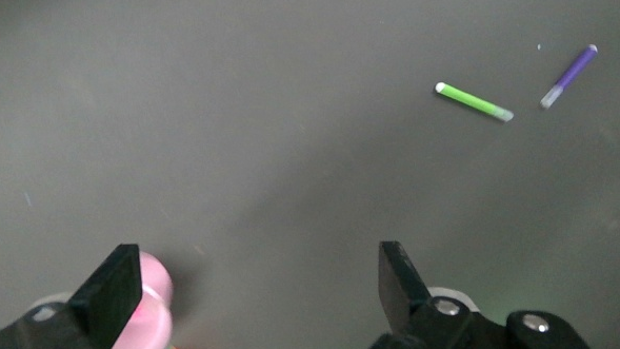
[INFO] EE vertical move in image to aim at the pink cup at [152, 322]: down
[INFO] required lateral move for the pink cup at [152, 322]: left
[INFO] approach-axis distance from the fingertips to the pink cup at [152, 322]: 270 mm
